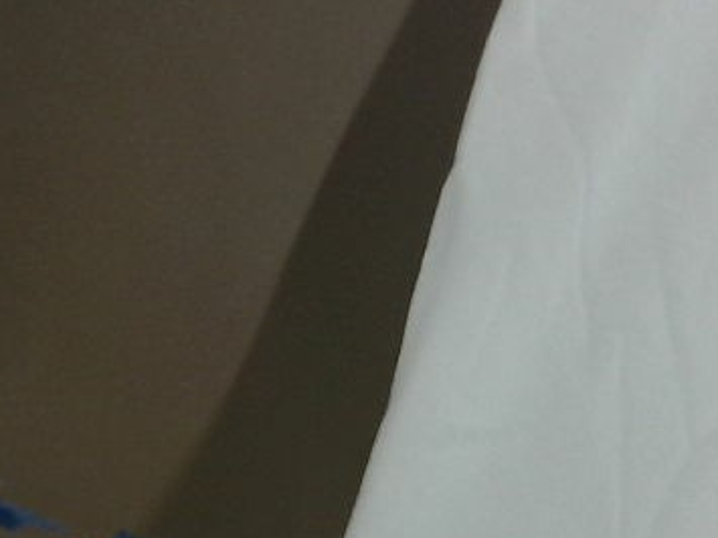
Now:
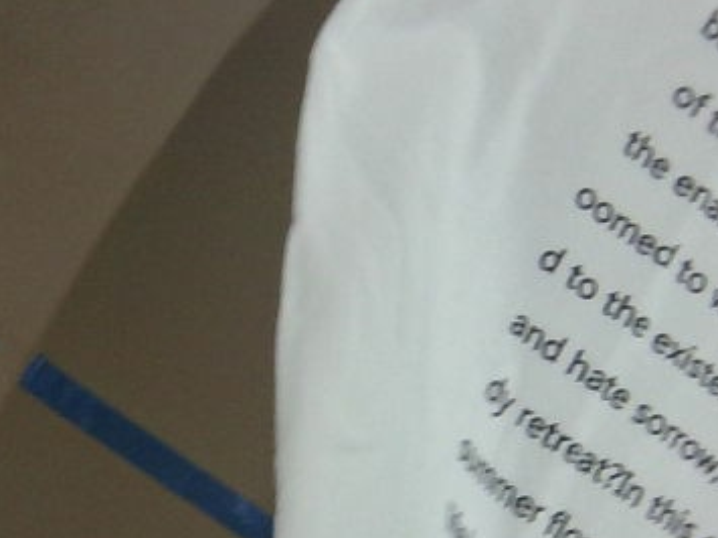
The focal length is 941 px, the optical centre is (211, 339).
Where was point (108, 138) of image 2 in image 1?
[160, 259]
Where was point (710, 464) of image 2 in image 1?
out of view
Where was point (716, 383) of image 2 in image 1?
out of view
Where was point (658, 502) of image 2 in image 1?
out of view
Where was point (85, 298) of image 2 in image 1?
[165, 453]
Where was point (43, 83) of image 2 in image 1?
[75, 210]
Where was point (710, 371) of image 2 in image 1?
out of view
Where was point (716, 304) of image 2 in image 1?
out of view
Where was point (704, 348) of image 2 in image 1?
out of view
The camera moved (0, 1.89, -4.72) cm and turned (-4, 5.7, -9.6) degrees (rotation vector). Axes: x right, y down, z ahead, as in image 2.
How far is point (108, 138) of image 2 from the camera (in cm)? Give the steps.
In image 1: (160, 259)
Lens distortion: small
Without the rotation = (160, 259) rotated by (4, -5.7, 9.6) degrees = (85, 176)
Shift in y = 176 - 138 = 38 px
Pixels from centre = 176 - 339 = -163 px
Depth = (focal length · move down - pixels from centre · move ahead) / shift = (941 · 1.89 - (-163) · (-4.72)) / 38 = (1778.49 - 769.36) / 38 = 1009.13 / 38 = 26.6 cm
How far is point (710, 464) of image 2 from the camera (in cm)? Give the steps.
In image 1: out of view, so can't triangulate
Depth ≈ 27.6 cm
